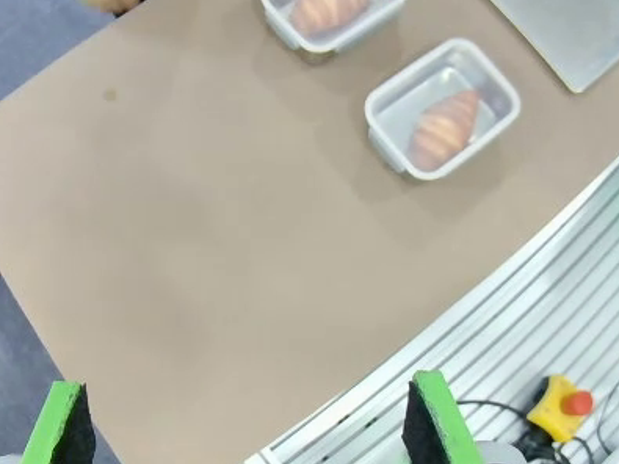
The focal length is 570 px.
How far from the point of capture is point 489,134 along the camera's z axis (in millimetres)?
687

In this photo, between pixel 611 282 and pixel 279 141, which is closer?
pixel 279 141

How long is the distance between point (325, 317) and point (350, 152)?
214 millimetres

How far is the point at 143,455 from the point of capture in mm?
645

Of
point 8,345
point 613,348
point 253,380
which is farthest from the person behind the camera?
point 8,345

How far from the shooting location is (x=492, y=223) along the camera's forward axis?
0.728 meters

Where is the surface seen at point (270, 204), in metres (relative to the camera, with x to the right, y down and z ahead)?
(-0.049, -0.035, 0.715)

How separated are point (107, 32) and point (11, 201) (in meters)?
0.279

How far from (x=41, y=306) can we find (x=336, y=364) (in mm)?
382

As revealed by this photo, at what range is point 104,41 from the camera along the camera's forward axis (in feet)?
2.447

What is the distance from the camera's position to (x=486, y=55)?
0.777m

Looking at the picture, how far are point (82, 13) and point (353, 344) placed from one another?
62.89 inches

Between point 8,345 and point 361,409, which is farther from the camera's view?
point 8,345

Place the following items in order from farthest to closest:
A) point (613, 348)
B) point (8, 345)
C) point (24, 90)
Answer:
point (8, 345) > point (613, 348) > point (24, 90)

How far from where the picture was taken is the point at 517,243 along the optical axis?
72.3 cm

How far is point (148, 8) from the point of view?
759 millimetres

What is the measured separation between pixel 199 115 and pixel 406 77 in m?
0.274

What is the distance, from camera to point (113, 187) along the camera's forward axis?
70.2cm

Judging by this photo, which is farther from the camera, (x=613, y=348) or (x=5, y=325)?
(x=5, y=325)

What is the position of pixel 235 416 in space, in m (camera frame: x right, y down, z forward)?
(-0.087, 0.224, 0.662)

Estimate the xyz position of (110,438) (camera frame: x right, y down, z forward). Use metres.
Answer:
(-0.244, 0.258, 0.646)

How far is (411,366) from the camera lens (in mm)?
818

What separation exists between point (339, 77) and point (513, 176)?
0.272m
